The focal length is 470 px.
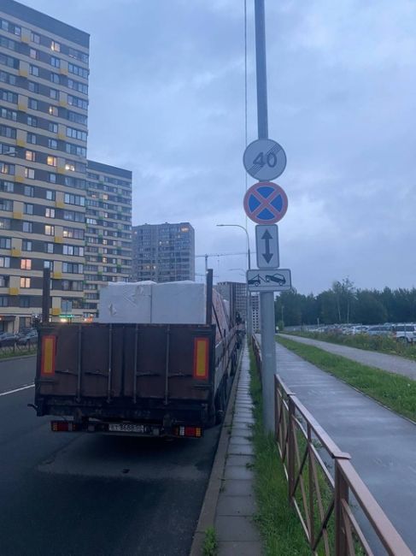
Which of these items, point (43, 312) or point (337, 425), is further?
point (337, 425)

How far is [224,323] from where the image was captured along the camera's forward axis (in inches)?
457

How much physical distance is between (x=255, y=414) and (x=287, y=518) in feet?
17.7

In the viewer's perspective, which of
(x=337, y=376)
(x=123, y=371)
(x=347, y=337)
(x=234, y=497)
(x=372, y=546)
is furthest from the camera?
(x=347, y=337)

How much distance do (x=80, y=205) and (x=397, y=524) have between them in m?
64.1

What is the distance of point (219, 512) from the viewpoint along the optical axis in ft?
15.0

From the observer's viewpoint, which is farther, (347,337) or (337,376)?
(347,337)

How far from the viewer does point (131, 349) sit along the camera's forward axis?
20.3 feet

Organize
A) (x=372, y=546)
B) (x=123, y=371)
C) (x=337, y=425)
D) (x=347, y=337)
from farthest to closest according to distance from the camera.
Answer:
1. (x=347, y=337)
2. (x=337, y=425)
3. (x=123, y=371)
4. (x=372, y=546)

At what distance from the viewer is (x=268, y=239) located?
6.85 metres

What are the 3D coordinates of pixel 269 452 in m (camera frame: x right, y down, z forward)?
(0.78, 2.22, 5.94)

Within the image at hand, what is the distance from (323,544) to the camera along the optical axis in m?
3.18

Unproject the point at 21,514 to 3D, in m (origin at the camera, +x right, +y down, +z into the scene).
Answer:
(-1.88, 2.38, 4.71)

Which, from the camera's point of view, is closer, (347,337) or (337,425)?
(337,425)

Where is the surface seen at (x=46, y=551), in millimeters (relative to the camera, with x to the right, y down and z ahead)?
(-1374, 2322, 3979)

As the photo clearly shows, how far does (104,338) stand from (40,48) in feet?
213

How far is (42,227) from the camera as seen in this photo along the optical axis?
195ft

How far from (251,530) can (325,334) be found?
45924 mm

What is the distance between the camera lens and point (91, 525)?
450cm

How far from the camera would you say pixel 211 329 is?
6.09 metres

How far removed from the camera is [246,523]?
4.27m

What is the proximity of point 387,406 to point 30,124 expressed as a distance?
59.4m

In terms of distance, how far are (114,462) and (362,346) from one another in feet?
95.4
